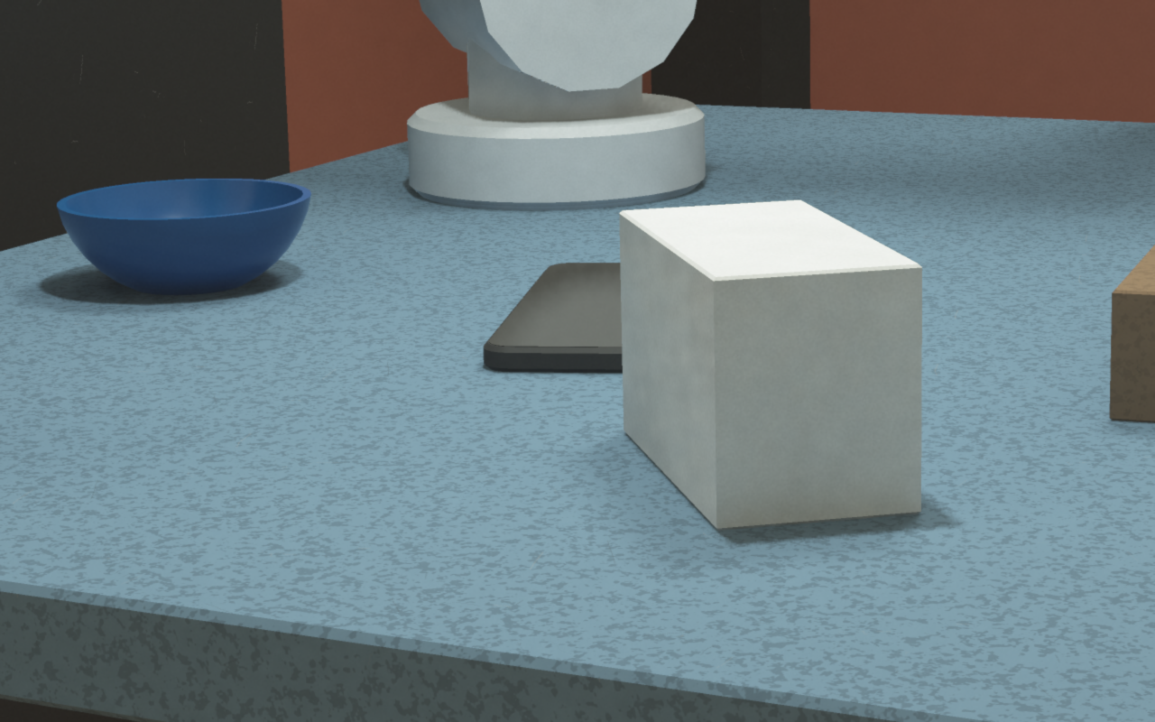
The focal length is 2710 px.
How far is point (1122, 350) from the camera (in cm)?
76.0
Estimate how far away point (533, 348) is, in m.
0.841
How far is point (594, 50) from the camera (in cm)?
113.5
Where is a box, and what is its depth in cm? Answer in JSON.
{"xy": [772, 362], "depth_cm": 66.1}
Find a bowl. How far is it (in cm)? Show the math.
Pixel: (185, 241)
Endpoints: (69, 236), (295, 236)
Apparent size = 295 - 69 = 226 px
True size: about 8.0 cm
Depth = focal length * true size / apparent size = 2710 * 8.0 / 226 = 95.9 cm
